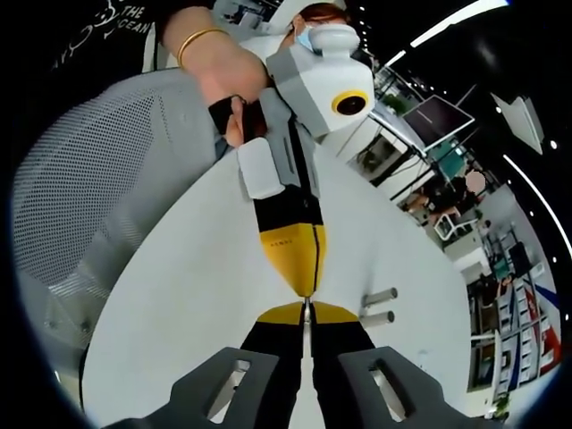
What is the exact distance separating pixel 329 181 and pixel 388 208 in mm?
223

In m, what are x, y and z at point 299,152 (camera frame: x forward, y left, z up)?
(0.139, -0.001, 0.050)

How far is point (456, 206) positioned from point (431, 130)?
5.620 ft

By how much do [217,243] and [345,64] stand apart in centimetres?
23.6

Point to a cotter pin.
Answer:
[306,303]

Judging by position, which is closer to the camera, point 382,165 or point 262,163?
point 262,163

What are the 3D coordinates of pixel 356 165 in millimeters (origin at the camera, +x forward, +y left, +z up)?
(2389, -779, 693)

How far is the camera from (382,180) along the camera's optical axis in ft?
2.738

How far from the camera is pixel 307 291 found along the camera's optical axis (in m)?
0.103

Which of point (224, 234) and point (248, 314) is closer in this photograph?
point (248, 314)

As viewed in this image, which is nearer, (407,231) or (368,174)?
(407,231)

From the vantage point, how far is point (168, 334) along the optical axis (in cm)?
14.0

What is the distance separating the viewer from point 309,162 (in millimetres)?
146

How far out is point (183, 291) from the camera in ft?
0.581

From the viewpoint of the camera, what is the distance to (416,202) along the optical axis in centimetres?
194.4

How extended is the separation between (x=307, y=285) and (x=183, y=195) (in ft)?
0.751

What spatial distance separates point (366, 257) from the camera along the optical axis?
1.182 feet

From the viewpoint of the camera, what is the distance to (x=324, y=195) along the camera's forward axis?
39.4 cm
